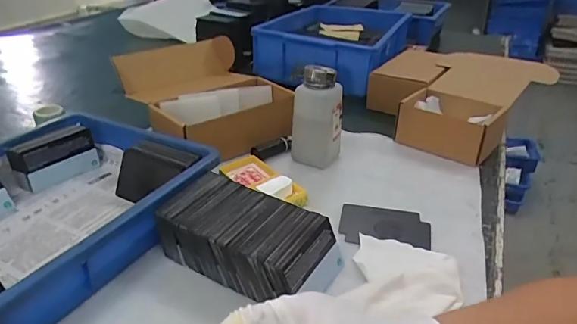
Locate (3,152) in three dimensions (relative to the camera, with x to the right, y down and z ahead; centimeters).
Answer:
(-32.0, -1.1, 50.5)

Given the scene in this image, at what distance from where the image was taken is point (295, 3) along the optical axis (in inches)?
42.27

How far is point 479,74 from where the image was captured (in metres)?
0.742

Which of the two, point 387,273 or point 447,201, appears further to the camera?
point 447,201

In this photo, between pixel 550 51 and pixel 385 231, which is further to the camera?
pixel 550 51

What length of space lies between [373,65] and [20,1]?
160.4 cm

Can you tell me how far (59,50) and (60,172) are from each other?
0.633m

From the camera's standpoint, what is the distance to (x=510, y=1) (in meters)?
2.196

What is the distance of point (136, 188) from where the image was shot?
50.1 centimetres

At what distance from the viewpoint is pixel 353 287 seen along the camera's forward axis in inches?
15.63

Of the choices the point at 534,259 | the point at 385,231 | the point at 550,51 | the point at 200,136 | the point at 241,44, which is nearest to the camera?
the point at 385,231

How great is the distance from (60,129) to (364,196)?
0.379 metres

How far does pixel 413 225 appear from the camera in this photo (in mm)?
480

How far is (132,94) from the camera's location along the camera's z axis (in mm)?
648

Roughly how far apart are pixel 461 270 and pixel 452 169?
18.7 cm

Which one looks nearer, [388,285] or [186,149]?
[388,285]

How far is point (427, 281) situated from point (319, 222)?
0.107m

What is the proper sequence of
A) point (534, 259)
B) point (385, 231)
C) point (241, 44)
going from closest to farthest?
point (385, 231), point (241, 44), point (534, 259)

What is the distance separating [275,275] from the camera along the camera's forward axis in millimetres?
358

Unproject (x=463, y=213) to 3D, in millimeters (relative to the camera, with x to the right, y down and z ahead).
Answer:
(192, 56, 492)

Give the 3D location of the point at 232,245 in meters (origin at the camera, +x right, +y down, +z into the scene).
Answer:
(-0.047, 0.070, 0.378)

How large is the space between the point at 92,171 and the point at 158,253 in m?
0.190

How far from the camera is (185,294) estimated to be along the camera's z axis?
39.6 cm
